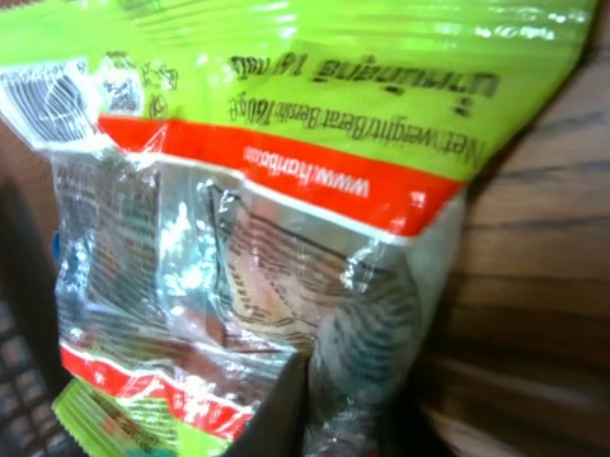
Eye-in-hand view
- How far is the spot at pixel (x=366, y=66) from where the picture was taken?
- 6.8 centimeters
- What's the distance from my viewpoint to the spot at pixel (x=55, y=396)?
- 42.7 centimeters
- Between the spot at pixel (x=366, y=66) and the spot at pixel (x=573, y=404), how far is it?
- 6.6 centimeters
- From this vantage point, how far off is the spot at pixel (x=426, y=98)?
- 6.1 centimeters
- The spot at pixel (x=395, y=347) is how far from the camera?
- 7.4 centimeters
